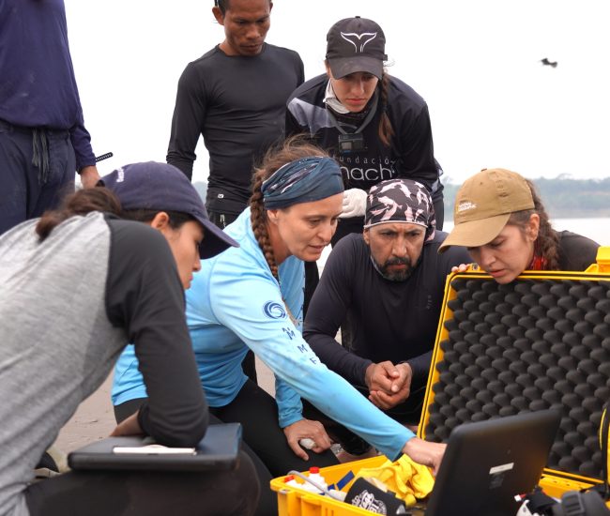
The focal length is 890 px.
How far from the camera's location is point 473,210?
111 inches

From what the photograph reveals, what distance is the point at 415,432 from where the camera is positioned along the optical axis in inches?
132

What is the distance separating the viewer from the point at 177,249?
219 centimetres

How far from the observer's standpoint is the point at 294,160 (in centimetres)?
290

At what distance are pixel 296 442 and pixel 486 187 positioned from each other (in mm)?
1124

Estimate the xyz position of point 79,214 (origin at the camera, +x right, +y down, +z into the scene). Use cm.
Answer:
(-52, -10, 204)

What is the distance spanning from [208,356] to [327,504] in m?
0.87

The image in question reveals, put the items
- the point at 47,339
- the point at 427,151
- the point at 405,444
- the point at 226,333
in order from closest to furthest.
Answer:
the point at 47,339 → the point at 405,444 → the point at 226,333 → the point at 427,151

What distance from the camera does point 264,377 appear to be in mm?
5578

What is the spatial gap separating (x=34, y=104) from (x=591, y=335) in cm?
223

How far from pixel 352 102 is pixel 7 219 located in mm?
1478

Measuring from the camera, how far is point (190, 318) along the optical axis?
300 cm

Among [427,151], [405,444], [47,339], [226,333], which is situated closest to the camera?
[47,339]

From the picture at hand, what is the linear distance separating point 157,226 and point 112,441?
0.52 meters

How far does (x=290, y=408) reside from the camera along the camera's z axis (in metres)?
3.24

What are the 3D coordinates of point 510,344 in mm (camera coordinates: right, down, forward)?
(655, 277, 2828)

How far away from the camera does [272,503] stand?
9.62 feet

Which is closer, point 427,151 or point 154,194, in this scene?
point 154,194

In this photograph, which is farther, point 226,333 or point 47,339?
point 226,333

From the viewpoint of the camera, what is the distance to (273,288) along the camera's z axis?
2.79 m

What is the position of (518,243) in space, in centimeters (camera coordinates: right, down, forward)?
(67, -5, 277)

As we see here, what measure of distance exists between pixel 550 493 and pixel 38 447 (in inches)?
57.7

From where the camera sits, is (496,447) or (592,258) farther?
(592,258)
